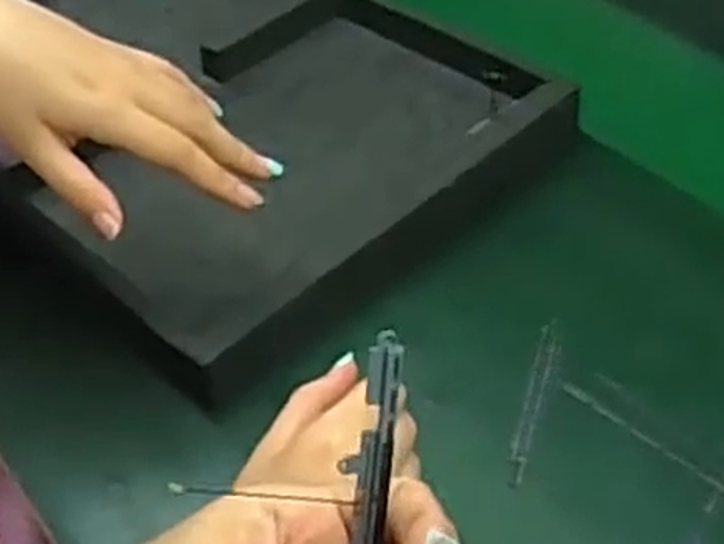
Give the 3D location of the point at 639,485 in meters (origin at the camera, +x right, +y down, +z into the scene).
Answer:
(0.125, 0.097, 0.510)

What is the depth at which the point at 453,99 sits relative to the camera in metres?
0.71

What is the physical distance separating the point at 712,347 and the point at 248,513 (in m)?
0.32

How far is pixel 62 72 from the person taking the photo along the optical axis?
48.6 cm

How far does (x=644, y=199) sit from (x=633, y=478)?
7.69 inches

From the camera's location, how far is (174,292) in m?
0.59

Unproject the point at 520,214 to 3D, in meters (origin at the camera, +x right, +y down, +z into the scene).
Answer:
(0.092, -0.033, 0.657)

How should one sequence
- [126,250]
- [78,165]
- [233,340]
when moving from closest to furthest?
[78,165] → [233,340] → [126,250]

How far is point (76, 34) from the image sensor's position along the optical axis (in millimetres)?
506

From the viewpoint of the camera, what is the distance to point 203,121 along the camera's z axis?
1.737 ft

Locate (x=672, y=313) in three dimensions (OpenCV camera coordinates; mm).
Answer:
(159, 22, 581)

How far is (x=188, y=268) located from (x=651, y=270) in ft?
0.82

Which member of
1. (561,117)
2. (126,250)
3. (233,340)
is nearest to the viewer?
(233,340)

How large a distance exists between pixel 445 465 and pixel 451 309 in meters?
0.11

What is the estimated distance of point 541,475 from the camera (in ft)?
1.70

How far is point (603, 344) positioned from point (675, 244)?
0.274ft

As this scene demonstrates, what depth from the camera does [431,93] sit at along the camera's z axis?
72.1 centimetres

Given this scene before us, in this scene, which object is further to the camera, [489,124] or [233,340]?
[489,124]

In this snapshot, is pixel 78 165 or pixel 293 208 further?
pixel 293 208

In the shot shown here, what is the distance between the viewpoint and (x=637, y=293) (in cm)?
59.6

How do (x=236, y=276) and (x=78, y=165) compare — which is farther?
(x=236, y=276)

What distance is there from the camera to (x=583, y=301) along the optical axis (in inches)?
23.45

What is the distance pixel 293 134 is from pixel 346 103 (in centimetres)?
4.2
